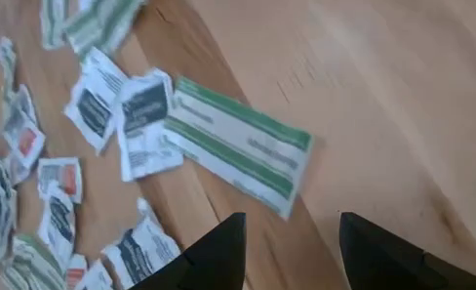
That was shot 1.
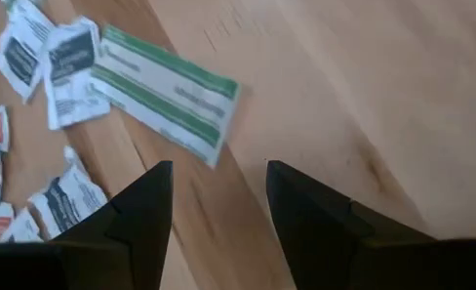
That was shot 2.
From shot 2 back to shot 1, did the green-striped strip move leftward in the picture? No.
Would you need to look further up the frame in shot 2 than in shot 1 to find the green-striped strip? Yes.
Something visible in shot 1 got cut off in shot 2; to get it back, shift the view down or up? Up.
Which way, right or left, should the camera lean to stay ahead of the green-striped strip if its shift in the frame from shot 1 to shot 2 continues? Left.
